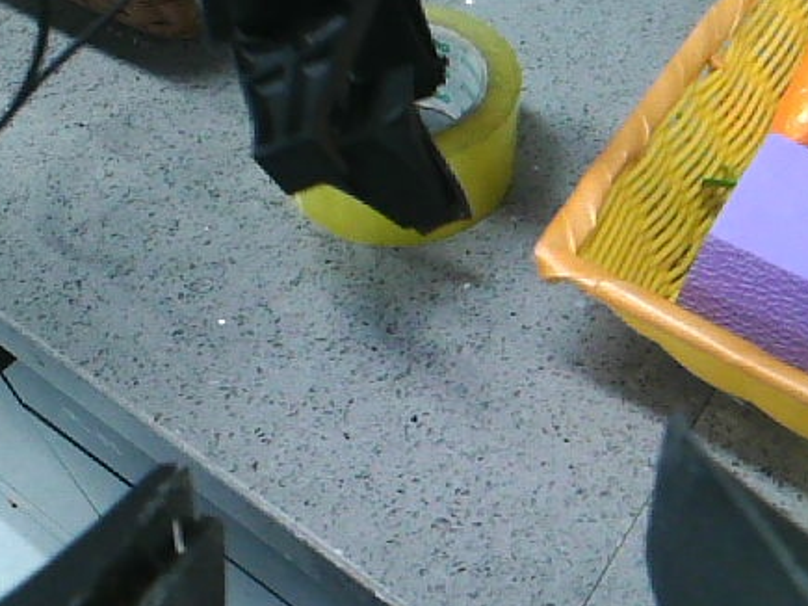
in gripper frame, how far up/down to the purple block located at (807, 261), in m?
0.029 meters down

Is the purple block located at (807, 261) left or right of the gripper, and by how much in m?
0.122 meters right

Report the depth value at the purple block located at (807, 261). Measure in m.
~0.293 meters

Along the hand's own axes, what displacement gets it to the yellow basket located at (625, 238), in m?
0.073 meters right; 0.034 meters down; 0.218 meters forward

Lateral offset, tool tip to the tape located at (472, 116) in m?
0.021 meters right

